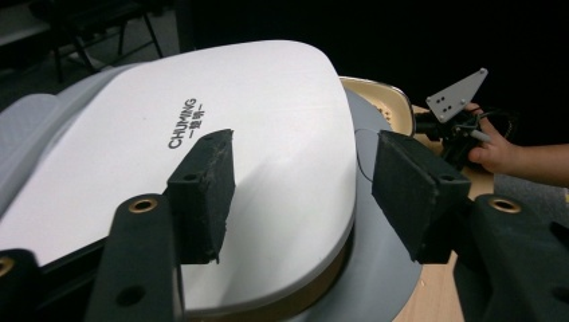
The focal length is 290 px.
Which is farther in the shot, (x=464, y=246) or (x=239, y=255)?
(x=239, y=255)

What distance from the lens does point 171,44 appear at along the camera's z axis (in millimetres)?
2082

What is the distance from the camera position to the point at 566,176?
465 millimetres

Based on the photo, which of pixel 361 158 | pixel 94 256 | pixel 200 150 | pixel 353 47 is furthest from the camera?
pixel 353 47

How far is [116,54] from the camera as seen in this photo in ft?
6.44

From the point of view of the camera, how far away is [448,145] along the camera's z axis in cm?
44.2

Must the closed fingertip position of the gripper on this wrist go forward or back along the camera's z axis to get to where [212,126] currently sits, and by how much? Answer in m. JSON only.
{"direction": "forward", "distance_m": 0.049}

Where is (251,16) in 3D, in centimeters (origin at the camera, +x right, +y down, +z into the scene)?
(-13.2, -57.8, 116.1)

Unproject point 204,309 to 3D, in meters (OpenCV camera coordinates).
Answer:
(-0.026, 0.048, 0.094)

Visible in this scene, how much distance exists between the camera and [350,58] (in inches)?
33.63

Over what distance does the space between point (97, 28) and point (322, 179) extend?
1807mm

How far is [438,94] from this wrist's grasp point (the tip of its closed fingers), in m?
0.40

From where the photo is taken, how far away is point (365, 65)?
822 mm

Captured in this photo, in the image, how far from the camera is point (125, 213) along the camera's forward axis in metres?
0.07

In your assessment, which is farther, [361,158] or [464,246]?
[361,158]

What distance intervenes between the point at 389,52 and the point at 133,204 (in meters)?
0.80

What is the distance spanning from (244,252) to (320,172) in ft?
0.15

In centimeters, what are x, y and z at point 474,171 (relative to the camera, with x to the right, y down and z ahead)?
(33.2, 1.7, 50.7)

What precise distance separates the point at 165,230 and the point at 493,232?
70 millimetres

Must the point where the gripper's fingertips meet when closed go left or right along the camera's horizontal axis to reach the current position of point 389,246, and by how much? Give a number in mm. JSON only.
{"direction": "right", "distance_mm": 34}

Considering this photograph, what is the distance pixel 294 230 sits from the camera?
0.11m

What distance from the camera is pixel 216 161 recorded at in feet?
0.28

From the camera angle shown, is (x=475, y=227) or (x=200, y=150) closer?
(x=475, y=227)

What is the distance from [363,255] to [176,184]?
80 millimetres

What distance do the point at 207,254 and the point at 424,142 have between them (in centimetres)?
53.7

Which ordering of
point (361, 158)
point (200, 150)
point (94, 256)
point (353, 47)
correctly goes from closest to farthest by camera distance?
point (94, 256), point (200, 150), point (361, 158), point (353, 47)

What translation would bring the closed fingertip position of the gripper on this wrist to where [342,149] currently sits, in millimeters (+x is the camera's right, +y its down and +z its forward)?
(17, -7, 24)
